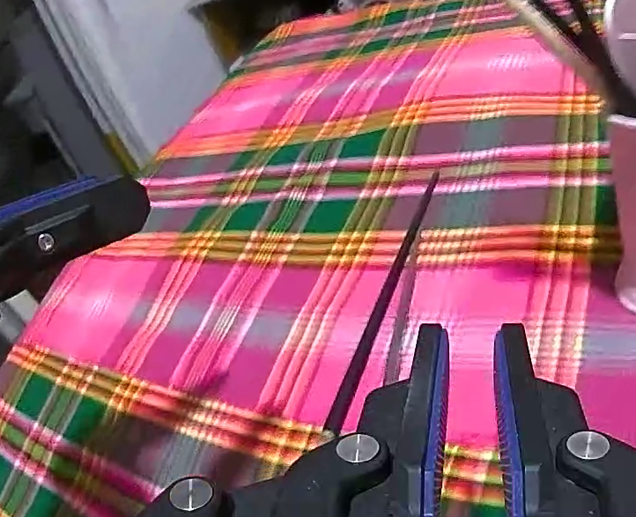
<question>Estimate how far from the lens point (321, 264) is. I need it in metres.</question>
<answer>From the viewpoint of this photo, point (321, 264) is 0.352 m away.</answer>
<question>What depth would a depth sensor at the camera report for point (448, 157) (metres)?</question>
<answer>From the viewpoint of this photo, point (448, 157) is 0.373 m away.</answer>
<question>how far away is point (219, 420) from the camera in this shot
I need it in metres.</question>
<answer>Point (219, 420) appears at a camera distance of 0.298 m.</answer>
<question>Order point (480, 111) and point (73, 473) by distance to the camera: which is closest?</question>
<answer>Out of point (480, 111) and point (73, 473), closest to the camera is point (73, 473).</answer>
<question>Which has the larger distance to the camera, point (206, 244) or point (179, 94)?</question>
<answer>Of the two, point (206, 244) and point (179, 94), the farther is point (179, 94).</answer>
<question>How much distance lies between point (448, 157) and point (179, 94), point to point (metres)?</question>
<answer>As the crow flies, point (448, 157) to point (179, 94) is 1.308 m.</answer>
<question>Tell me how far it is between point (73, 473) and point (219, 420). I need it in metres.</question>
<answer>Point (73, 473) and point (219, 420) sit about 0.123 m from each other.</answer>
